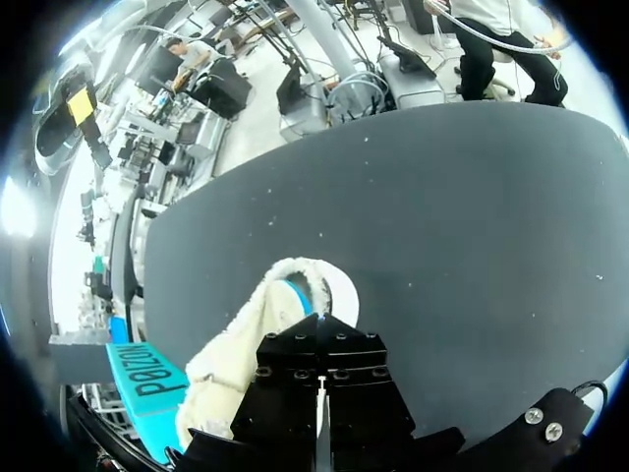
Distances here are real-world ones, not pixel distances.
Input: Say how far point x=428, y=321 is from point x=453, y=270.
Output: 4.4 cm
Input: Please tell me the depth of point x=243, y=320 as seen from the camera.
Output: 13.6 cm
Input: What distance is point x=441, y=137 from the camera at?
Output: 15.6 cm
